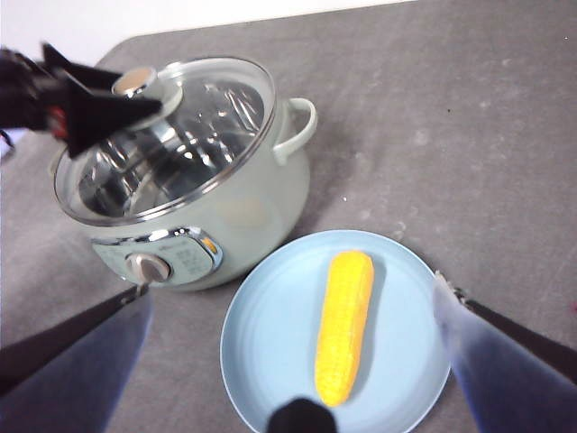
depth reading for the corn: 32.8 centimetres.
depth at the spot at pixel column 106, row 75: 39.7 centimetres.
